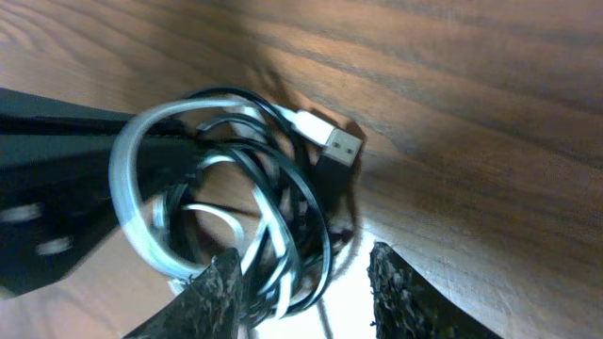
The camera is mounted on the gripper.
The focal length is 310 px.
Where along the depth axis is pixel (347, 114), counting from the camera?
~0.133 meters.
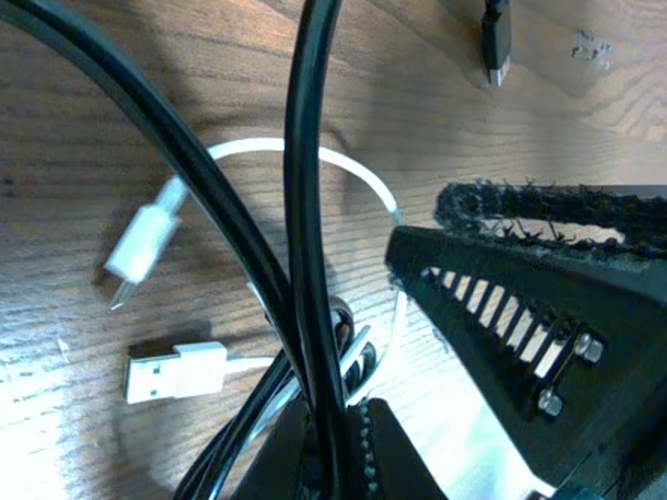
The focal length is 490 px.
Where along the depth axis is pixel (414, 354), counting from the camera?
~0.241 meters.
